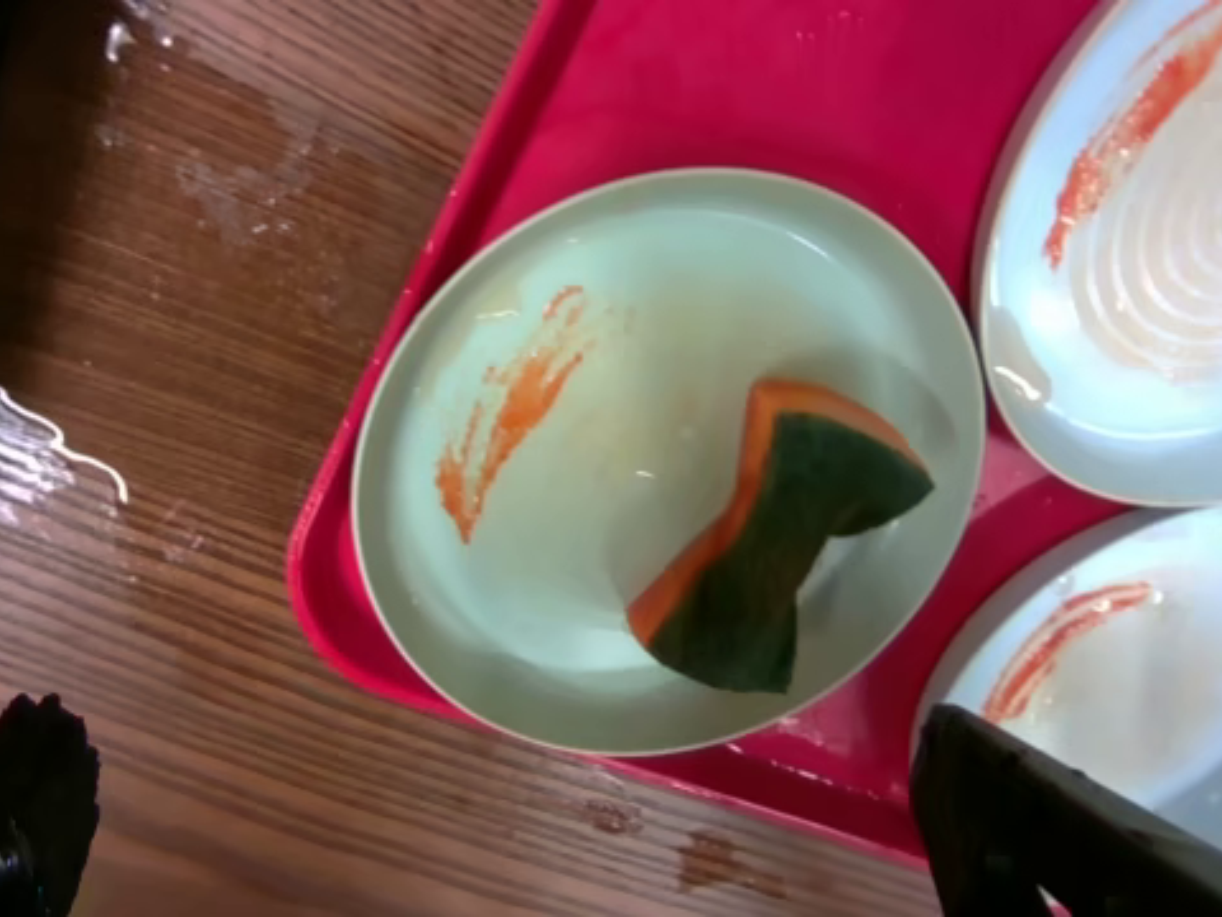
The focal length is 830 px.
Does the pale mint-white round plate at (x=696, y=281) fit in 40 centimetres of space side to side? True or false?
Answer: true
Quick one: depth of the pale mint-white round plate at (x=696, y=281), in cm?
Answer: 23.1 centimetres
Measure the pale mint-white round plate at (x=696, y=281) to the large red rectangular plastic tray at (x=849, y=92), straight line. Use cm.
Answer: 6.1 centimetres
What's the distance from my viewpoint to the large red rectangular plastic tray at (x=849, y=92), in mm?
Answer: 216 millimetres
